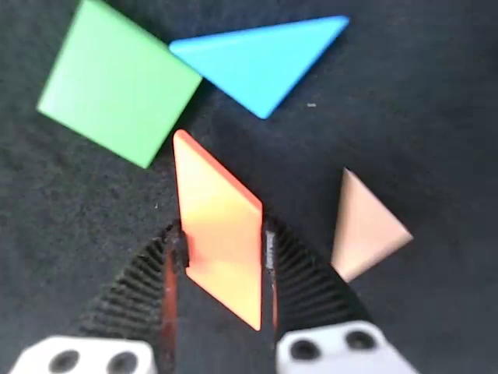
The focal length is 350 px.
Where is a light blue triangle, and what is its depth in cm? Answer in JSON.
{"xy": [261, 58], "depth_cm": 10.7}
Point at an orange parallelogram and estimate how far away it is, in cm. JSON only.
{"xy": [218, 211], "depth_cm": 12.1}
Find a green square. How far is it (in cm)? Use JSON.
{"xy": [117, 93], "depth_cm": 11.0}
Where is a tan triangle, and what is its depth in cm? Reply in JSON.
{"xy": [366, 226], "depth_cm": 13.7}
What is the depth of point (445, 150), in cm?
13.1
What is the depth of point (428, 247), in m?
0.149
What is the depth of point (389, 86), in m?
0.121
